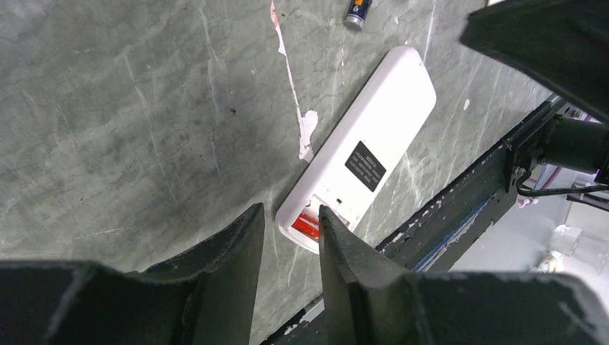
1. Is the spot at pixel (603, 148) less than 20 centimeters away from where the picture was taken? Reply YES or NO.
NO
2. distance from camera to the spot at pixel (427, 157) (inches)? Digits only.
10.2
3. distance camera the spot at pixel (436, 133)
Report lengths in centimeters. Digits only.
25.6
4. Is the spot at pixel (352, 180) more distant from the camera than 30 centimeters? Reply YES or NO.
NO
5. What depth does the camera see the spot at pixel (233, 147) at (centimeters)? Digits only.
14.9
